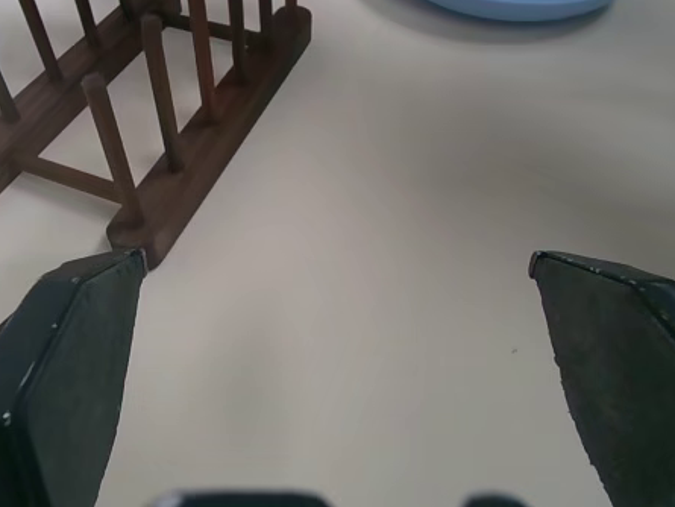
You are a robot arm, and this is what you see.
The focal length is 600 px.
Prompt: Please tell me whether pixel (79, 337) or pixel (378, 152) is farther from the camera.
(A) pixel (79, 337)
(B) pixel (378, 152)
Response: B

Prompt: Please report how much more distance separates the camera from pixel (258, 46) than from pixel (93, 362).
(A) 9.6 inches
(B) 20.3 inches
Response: A

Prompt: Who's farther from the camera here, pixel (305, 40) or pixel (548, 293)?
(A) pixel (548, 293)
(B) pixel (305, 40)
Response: B

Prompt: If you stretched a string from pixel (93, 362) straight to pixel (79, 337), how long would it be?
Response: 0.2 inches

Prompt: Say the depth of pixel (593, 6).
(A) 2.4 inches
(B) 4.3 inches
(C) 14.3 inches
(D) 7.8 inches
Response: C

